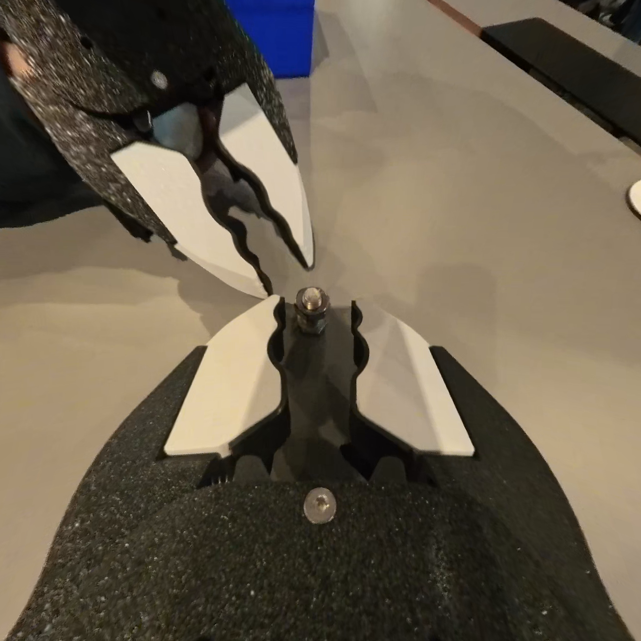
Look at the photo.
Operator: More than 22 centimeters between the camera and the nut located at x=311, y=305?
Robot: No.
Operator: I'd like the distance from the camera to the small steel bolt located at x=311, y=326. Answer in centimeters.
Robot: 15.0 centimeters.
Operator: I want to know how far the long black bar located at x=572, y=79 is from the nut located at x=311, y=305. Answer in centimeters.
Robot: 40.9 centimeters.
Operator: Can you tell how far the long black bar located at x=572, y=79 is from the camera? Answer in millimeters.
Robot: 292 millimeters.
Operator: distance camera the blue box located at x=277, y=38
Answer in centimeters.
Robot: 24.8 centimeters.
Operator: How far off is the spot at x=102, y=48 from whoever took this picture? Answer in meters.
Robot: 0.100 meters.
